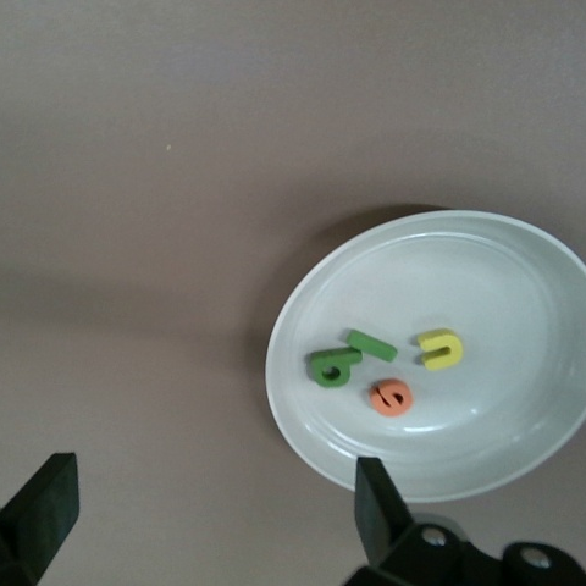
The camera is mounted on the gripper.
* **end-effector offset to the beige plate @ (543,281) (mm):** 177 right, 55 up and 108 forward
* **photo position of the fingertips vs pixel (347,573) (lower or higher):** higher
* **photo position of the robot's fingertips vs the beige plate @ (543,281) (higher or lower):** lower
